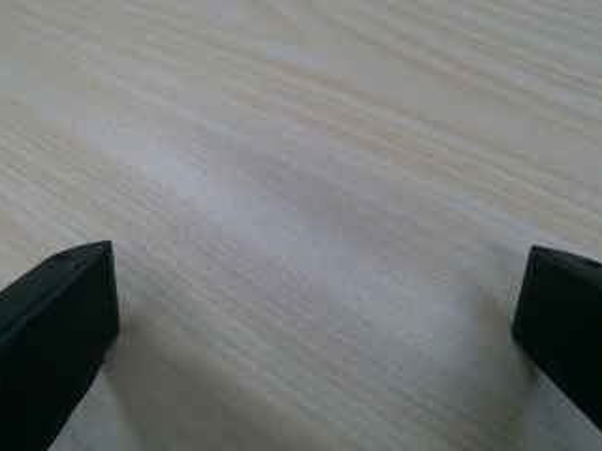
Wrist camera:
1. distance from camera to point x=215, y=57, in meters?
about 0.139 m
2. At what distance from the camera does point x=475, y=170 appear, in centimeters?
about 12.3 cm
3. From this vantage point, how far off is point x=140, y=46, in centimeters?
about 14.0 cm
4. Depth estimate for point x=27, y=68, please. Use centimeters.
about 13.3 cm
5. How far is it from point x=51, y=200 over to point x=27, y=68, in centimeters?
about 5.6 cm
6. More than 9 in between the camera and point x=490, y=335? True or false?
false
